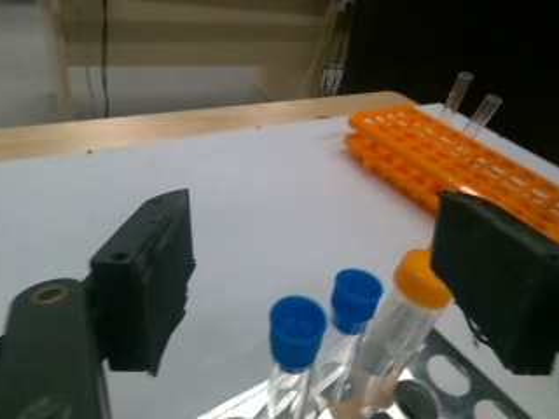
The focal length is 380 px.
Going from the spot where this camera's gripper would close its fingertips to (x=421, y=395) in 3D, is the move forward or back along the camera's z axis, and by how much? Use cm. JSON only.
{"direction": "forward", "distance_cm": 4.4}

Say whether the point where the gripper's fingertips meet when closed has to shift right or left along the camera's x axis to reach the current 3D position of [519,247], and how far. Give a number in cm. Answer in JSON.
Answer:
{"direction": "right", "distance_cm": 3.8}

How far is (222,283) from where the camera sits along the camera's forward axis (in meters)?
0.28

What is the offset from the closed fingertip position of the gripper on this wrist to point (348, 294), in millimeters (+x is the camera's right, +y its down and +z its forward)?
(14, 26, 12)

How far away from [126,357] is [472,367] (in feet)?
0.53

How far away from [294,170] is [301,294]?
0.17 meters

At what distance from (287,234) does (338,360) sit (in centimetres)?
18.8

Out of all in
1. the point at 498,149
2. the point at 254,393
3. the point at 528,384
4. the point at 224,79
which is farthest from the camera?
the point at 224,79

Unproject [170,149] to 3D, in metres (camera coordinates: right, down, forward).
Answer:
(-0.116, -0.064, 0.403)

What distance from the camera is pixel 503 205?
34.9cm

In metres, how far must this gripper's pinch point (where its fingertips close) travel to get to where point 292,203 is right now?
0.26

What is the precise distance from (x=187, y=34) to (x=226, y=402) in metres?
1.58

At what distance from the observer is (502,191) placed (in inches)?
14.60

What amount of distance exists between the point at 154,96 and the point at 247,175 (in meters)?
1.82

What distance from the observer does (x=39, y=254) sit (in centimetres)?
26.3

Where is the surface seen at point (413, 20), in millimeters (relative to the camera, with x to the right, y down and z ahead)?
(495, -702, 1403)

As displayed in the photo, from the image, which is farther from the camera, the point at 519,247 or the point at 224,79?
the point at 224,79

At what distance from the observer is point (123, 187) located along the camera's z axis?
33.8 cm

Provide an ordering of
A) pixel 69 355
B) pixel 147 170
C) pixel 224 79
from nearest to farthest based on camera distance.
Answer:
pixel 69 355 < pixel 147 170 < pixel 224 79

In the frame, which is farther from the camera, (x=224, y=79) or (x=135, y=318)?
(x=224, y=79)

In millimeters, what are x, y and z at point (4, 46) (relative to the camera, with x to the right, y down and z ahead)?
(-1667, -991, 2255)

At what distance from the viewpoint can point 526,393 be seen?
25.4cm

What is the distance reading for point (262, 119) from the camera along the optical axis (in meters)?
0.55

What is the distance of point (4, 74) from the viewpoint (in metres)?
1.96

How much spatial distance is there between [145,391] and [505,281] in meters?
0.20

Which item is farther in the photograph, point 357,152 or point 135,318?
point 357,152

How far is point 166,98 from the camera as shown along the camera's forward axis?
2.01 metres
